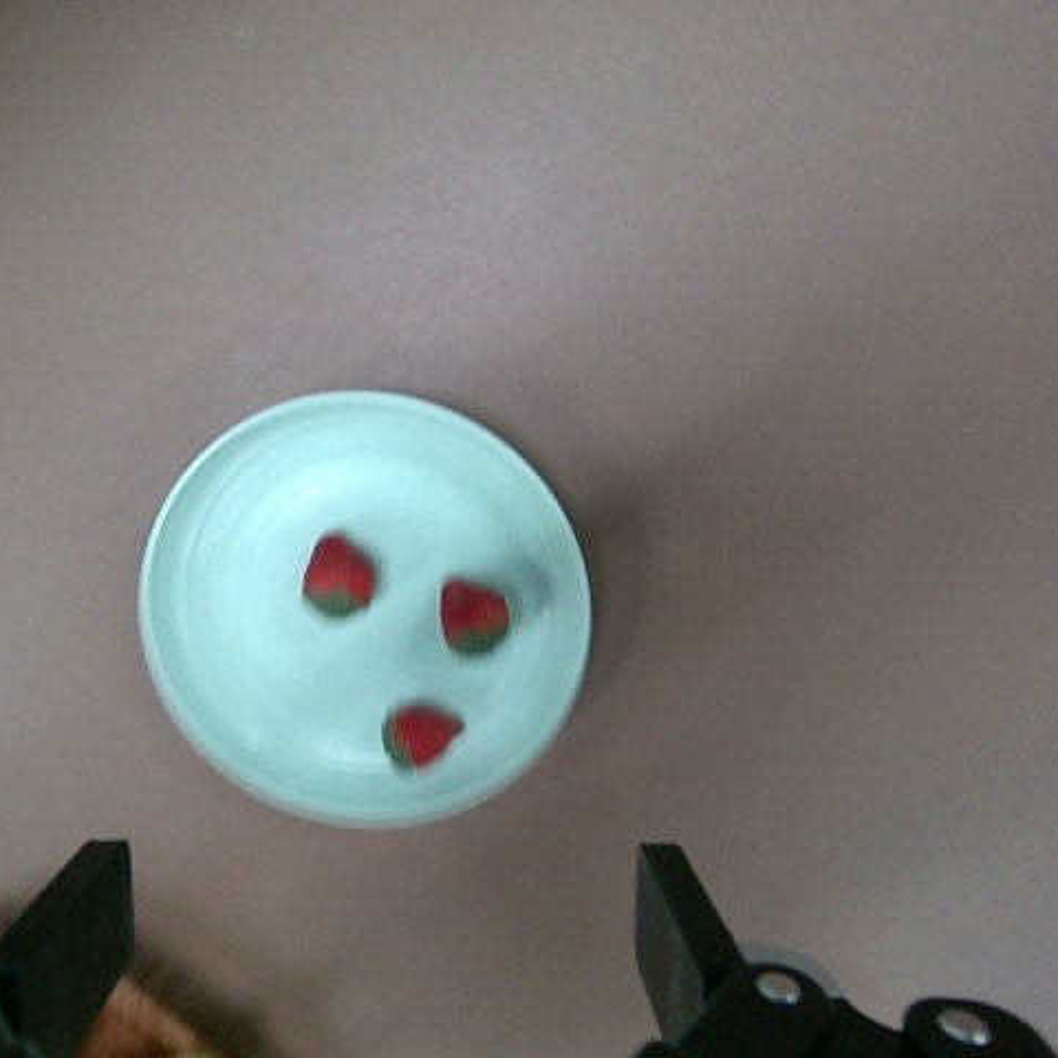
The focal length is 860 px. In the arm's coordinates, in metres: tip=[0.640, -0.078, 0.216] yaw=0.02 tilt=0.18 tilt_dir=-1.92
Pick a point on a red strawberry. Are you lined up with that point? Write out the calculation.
Red strawberry: pixel (338, 585)
Going straight down, the gripper lands at: (450, 549)
Error right in the picture ≈ -0.046 m
Error up in the picture ≈ -0.008 m
Picture right, in the arm's axes = (cos(yaw), sin(yaw)) = (cos(0.02), sin(0.02)) = (1.000, 0.020)
Picture up, in the arm's axes = (-sin(yaw), cos(yaw)) = (-0.020, 1.000)
Move = error right × picture right + error up × picture up = -0.046 × (1.000, 0.020) + (-0.008) × (-0.020, 1.000) = (-0.046, -0.009) m
Goal = tip + move = (0.640, -0.078) + (-0.046, -0.009) = (0.594, -0.087) m
Distance to move = √((-0.046)² + (-0.009)²) = 0.047 m
Lined up (within 0.02 m)? 0.047 ≥ 0.02, so no
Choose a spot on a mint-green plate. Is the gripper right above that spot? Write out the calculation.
Mint-green plate: pixel (281, 688)
Going straight down, the gripper lands at: (450, 549)
Error right in the picture ≈ -0.080 m
Error up in the picture ≈ -0.066 m
Picture right, in the arm's axes = (cos(yaw), sin(yaw)) = (cos(0.02), sin(0.02)) = (1.000, 0.020)
Picture up, in the arm's axes = (-sin(yaw), cos(yaw)) = (-0.020, 1.000)
Move = error right × picture right + error up × picture up = -0.080 × (1.000, 0.020) + (-0.066) × (-0.020, 1.000) = (-0.079, -0.068) m
Goal = tip + move = (0.640, -0.078) + (-0.079, -0.068) = (0.561, -0.146) m
Distance to move = √((-0.079)² + (-0.068)²) = 0.104 m
Lined up (within 0.02 m)? 0.104 ≥ 0.02, so no
